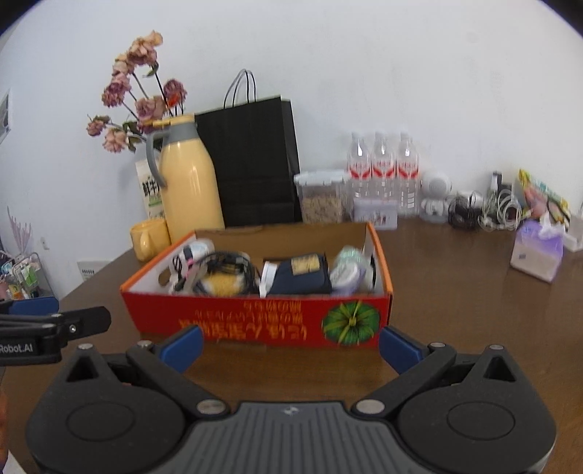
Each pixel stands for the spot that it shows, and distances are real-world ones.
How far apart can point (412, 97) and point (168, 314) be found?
28.85 inches

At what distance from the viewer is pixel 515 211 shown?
0.533 meters

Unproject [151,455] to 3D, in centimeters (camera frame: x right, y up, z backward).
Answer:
(-2.7, -3.6, -3.6)

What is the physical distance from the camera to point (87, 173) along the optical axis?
883 mm

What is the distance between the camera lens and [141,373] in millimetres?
69

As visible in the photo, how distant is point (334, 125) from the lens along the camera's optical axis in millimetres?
651

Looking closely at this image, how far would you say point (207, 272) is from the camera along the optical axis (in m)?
0.357

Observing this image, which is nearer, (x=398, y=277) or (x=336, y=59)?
(x=398, y=277)

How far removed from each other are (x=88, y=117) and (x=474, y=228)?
1.432m

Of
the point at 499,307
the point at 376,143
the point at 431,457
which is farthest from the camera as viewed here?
the point at 376,143

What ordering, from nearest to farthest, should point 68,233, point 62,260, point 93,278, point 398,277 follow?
point 398,277
point 93,278
point 68,233
point 62,260

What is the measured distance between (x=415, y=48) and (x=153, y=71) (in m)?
0.657

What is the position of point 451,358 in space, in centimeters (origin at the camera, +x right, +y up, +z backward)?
(5.2, -3.1, -7.4)

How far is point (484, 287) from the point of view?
0.348 metres

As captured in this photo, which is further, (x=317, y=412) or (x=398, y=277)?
(x=398, y=277)

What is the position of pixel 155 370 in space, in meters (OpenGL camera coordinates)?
(-0.040, -0.032, -0.068)

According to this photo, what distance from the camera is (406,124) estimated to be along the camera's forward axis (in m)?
0.605

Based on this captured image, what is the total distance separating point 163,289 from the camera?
39.5 centimetres

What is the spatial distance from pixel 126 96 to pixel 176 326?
0.910m

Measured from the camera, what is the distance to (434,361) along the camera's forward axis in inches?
2.90

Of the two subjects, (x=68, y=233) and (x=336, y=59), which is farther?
(x=68, y=233)

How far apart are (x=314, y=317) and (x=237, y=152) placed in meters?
0.522

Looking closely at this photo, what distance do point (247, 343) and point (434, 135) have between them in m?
0.681
